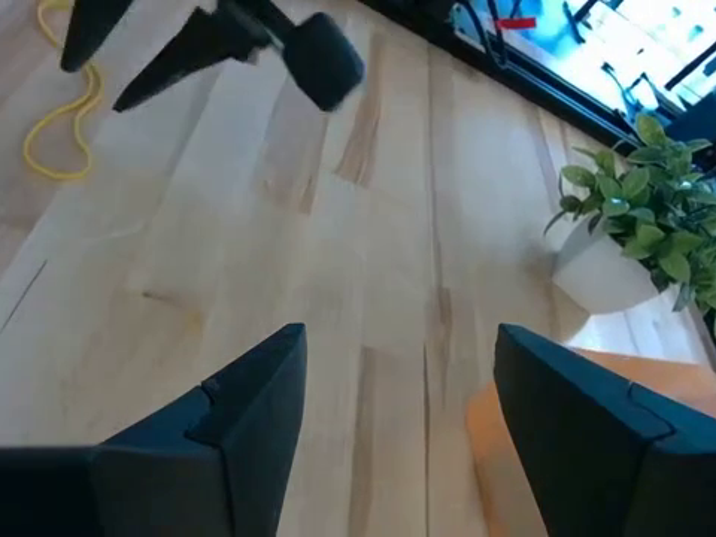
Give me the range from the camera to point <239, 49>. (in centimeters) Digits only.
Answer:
22.5
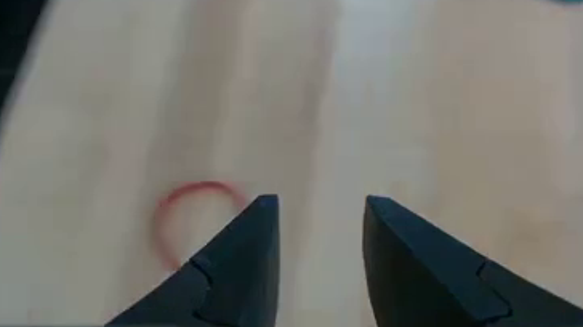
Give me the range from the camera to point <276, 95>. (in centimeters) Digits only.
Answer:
22.2
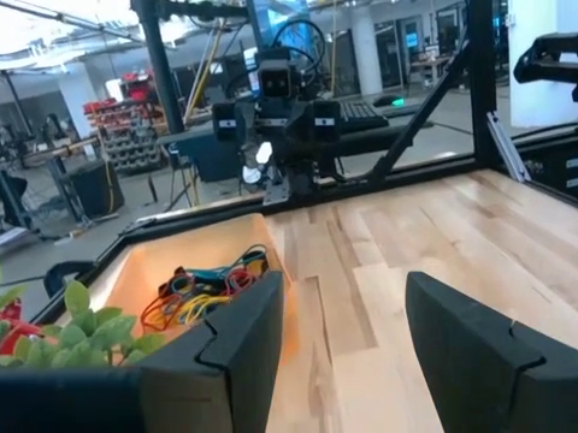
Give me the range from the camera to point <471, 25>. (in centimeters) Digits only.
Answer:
57.1
